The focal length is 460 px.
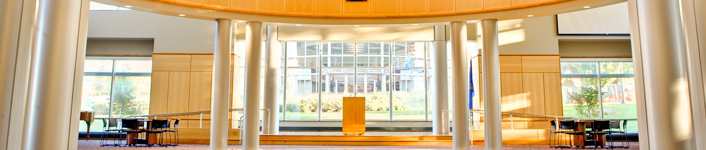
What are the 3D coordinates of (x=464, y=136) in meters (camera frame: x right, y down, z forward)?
(2.08, 1.14, 8.63)

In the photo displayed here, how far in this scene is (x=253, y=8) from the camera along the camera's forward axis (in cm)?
842

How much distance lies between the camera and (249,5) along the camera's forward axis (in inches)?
330

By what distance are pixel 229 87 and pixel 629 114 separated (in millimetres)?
11909

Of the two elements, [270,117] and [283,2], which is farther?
[270,117]

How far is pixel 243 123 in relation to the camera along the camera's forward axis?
8.90 m

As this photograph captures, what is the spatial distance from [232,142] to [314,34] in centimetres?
356

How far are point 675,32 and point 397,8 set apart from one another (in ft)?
18.1

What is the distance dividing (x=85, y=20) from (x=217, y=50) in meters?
4.46

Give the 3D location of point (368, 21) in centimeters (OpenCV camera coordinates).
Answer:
(29, -103, 891)

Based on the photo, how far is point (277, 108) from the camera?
12.4m

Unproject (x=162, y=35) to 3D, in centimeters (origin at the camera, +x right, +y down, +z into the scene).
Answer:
(-531, -111, 1294)

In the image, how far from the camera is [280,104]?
1530cm

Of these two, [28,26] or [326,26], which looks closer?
[28,26]

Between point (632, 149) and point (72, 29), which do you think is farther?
point (632, 149)

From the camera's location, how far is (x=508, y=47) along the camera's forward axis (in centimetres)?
1273

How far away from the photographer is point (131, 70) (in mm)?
13858

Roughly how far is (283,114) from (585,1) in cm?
1025

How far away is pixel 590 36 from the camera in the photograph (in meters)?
12.9

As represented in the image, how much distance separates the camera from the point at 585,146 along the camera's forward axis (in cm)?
1025

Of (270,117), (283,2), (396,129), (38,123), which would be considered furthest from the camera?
(396,129)

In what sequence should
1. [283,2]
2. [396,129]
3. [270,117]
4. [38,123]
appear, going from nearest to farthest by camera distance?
[38,123]
[283,2]
[270,117]
[396,129]

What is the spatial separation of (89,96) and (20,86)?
11943 millimetres
